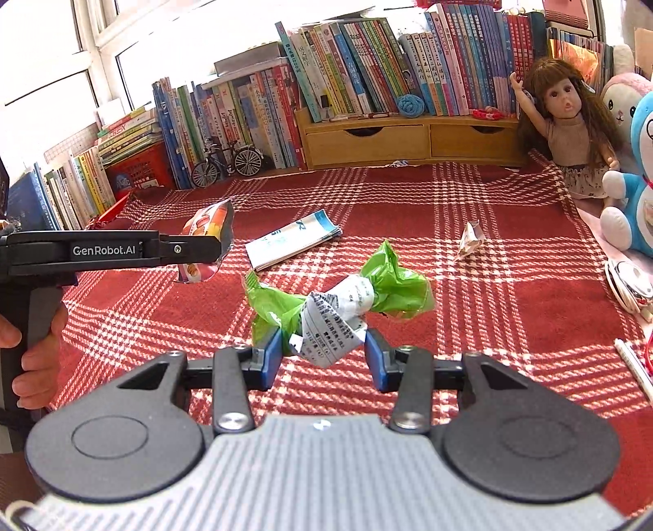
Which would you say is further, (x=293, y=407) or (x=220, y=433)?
(x=293, y=407)

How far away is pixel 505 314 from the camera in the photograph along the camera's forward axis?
23.9 centimetres

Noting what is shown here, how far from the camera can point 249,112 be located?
612mm

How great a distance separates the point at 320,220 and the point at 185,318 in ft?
0.705

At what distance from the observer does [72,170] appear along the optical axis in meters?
0.560

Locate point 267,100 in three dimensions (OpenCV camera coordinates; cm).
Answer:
(-12.0, -34.1, 58.0)

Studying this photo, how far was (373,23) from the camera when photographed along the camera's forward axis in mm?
460

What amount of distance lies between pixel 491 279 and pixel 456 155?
0.335m

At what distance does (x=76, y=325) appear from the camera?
1.110ft

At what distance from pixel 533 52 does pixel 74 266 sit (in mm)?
693

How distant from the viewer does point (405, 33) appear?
44.4cm

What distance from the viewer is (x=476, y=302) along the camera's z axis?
0.843ft

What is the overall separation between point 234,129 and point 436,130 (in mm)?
439

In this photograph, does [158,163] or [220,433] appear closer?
[220,433]

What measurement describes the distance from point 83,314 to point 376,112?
0.639m

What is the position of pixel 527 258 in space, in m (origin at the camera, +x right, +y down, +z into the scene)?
(0.226, -0.002, 0.283)

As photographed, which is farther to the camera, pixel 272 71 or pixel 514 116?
pixel 272 71

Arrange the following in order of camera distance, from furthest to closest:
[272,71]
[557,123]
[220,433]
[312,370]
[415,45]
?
1. [272,71]
2. [415,45]
3. [557,123]
4. [312,370]
5. [220,433]

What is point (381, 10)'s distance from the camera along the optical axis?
1.522 feet

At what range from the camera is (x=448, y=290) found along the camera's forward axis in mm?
277

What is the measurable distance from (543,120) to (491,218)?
21.9cm

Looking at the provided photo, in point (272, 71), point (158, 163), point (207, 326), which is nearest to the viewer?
point (207, 326)

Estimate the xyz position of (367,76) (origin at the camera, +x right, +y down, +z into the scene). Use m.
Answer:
(0.090, -0.375, 0.534)
